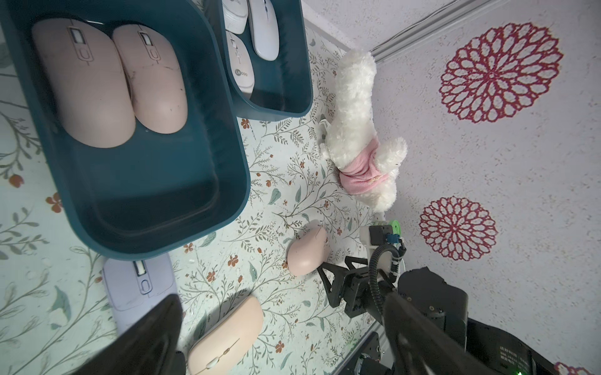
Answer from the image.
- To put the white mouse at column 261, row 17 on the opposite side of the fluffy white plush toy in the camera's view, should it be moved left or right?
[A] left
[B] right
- B
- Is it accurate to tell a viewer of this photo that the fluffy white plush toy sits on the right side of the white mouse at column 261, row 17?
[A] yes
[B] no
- A
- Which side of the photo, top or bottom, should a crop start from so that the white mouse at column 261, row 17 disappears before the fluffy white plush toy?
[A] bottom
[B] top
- B
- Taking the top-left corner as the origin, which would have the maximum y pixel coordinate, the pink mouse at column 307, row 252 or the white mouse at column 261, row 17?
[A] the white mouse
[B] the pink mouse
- B
